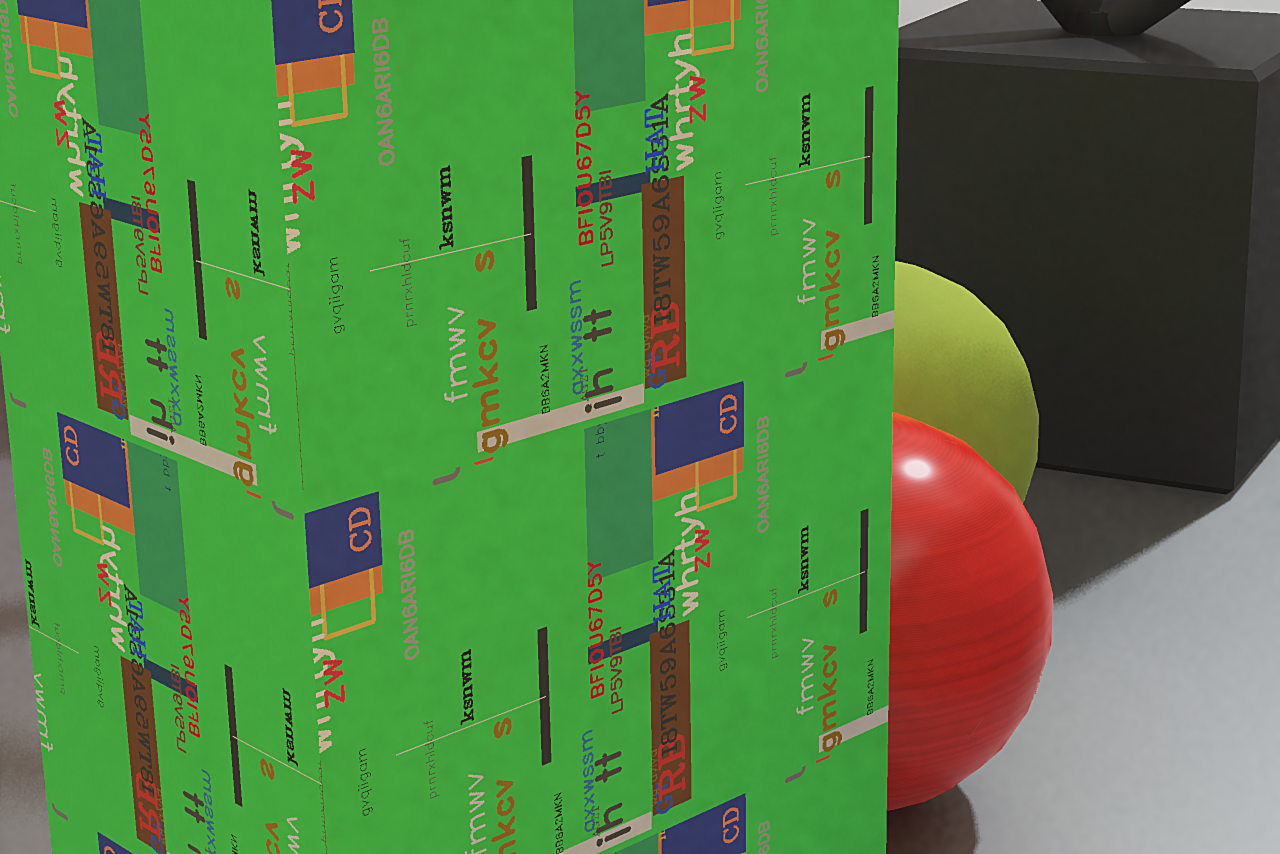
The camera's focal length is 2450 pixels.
dist point (982, 756) to point (700, 535)? [centimeters] Digits only.

10.3

Estimate depth: point (1048, 674). [centimeters] Digits only.

43.6

Which is further off, point (945, 189) or point (372, 706)?

point (945, 189)

Is point (51, 381) nearer than 10 centimetres to the camera or not? Return a boolean.

False

If I'm looking through this camera, how far away is point (912, 12)? [centimeters] Digits only.

116.9

I want to know how far point (982, 756) is from the camera. [centimeters] Digits only.

37.2

How far from the camera would you say point (700, 535) is? [centimeters] Digits only.

28.7

Can you measure point (51, 381) to point (1048, 674)? [centimeters] Digits only.

21.6

